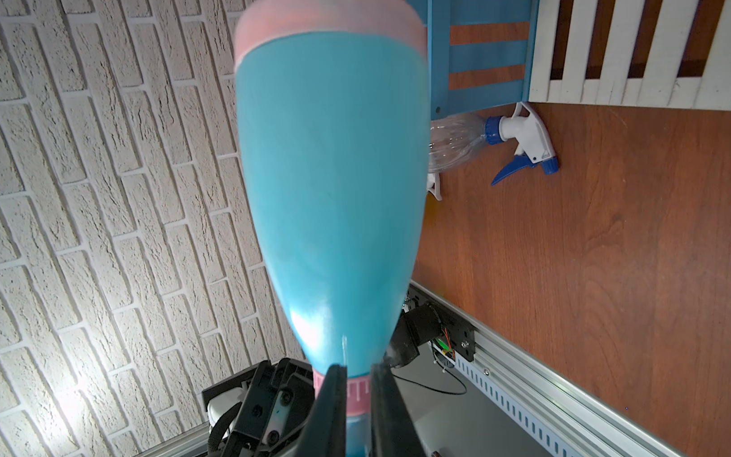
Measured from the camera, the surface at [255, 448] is 0.192 m away.
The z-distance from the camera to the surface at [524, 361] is 0.454 m.
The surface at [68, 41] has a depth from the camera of 0.547 m.
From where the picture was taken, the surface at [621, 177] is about 0.282 m away.
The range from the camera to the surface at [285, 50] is 0.082 m.
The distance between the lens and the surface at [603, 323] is 0.336 m.
